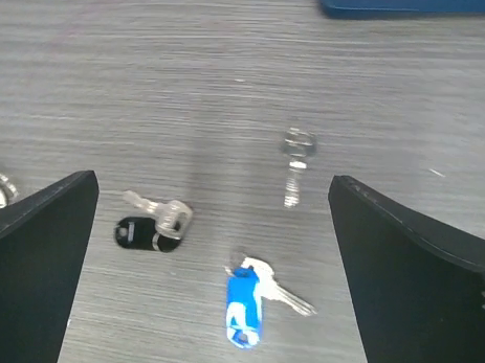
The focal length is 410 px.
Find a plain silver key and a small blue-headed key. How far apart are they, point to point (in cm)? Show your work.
Plain silver key: pixel (272, 291), depth ≈ 26.0 cm
Small blue-headed key: pixel (244, 298), depth ≈ 25.9 cm
Offset across the image ≈ 1.9 cm
Depth offset = 26.0 - 25.9 = 0.1 cm
Straight-line distance = sqrt(offset across the image^2 + depth offset^2) = sqrt(1.9^2 + 0.1^2) = 1.9 cm
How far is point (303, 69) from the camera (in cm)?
28.5
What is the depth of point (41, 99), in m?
0.31
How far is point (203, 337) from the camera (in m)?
0.26
